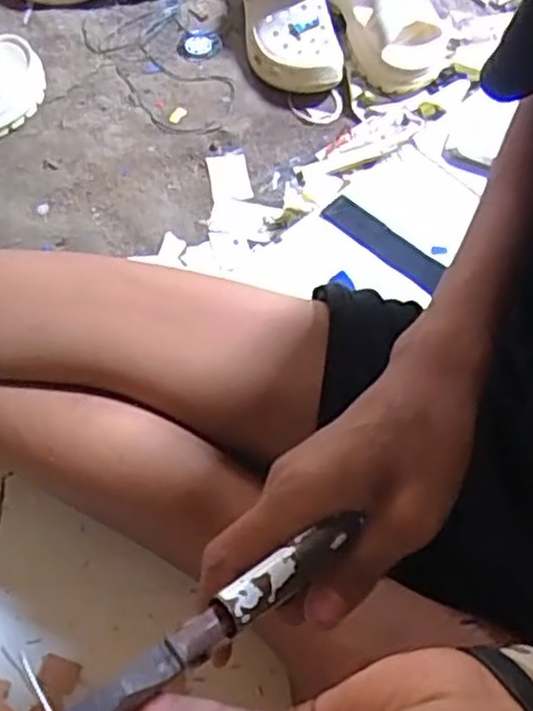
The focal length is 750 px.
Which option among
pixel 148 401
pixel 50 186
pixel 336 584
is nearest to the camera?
pixel 336 584

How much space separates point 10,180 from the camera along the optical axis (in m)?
0.795

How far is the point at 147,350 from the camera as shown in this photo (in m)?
0.476

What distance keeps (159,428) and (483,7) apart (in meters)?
0.766

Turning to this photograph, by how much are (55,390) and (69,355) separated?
0.093 feet

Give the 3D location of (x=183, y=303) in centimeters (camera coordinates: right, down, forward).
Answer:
(-5.5, -3.5, 49.1)

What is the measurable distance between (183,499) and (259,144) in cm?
50.6

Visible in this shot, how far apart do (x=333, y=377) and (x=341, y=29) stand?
58.2cm

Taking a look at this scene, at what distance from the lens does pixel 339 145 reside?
0.845 metres

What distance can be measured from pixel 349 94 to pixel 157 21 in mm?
263

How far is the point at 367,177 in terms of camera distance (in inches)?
29.15

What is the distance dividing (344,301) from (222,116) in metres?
0.429

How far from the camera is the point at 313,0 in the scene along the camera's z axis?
0.840 meters

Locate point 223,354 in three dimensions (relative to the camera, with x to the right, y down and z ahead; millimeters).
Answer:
(-29, -2, 485)

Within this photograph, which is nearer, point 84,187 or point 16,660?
point 16,660

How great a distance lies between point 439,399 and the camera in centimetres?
34.2

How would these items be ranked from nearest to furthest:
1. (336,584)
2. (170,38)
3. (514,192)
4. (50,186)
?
(336,584)
(514,192)
(50,186)
(170,38)

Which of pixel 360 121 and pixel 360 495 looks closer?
pixel 360 495

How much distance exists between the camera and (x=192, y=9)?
36.06 inches

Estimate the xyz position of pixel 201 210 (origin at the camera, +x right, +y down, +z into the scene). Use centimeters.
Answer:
(-7.1, -15.9, 80.5)

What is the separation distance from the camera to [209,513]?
463 mm

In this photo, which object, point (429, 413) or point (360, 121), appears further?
point (360, 121)

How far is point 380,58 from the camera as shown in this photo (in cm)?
84.9
